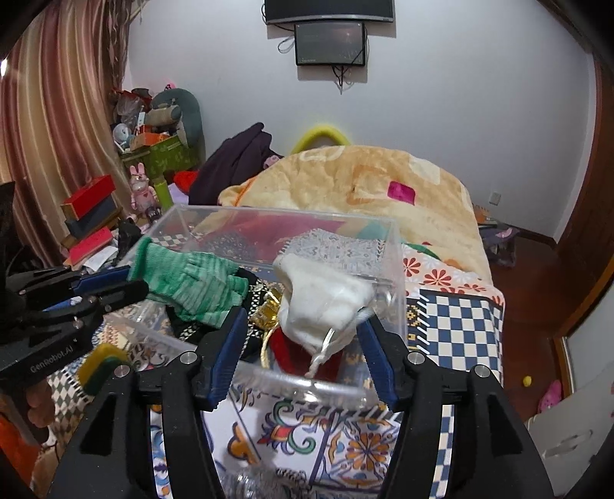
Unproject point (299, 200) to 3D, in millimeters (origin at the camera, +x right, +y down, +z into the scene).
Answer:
(-1, -154, 671)

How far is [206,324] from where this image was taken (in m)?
0.181

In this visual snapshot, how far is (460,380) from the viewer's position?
0.205 feet

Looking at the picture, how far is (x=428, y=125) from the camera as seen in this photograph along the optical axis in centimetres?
112.5

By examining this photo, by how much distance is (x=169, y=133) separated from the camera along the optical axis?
1367mm

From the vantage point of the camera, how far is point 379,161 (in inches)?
26.26

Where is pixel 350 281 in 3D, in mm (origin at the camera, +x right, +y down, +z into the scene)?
(28, 15, 131)

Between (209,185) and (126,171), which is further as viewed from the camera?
(126,171)

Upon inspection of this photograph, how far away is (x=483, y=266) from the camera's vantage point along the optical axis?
1.434 feet

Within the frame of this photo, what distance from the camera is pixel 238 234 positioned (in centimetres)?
26.2

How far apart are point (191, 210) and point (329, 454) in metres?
0.282

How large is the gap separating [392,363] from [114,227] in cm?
127.8

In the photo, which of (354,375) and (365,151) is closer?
(354,375)

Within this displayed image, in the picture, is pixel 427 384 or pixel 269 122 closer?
pixel 427 384

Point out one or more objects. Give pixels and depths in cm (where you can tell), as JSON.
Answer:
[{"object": "gold ribbon bow", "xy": [269, 310], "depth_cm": 19.1}, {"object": "clear plastic box", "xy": [387, 245]}, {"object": "patterned patchwork cloth", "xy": [456, 326], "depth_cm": 19.6}, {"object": "soft white cloth pouch", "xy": [326, 299], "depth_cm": 12.6}, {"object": "fluffy yellow blanket", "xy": [364, 184], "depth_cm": 64.3}, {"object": "glove", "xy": [187, 280], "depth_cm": 17.9}]

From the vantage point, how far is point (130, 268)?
0.162m

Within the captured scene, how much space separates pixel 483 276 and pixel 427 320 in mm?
317

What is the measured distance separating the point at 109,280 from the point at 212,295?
0.091 m
